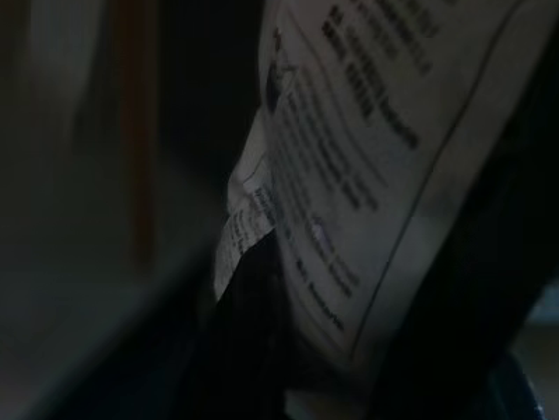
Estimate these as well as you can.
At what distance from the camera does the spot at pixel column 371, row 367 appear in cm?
6.2 centimeters.

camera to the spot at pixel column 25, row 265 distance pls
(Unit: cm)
83.5 centimeters.

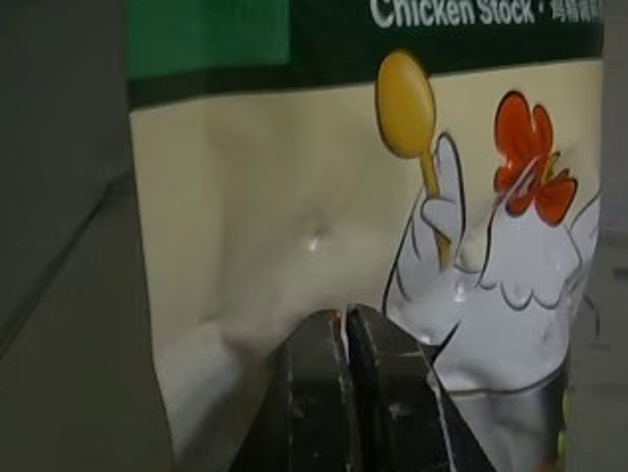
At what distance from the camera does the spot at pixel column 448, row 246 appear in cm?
13.0 centimeters.

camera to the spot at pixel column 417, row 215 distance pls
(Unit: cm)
12.4 centimeters.

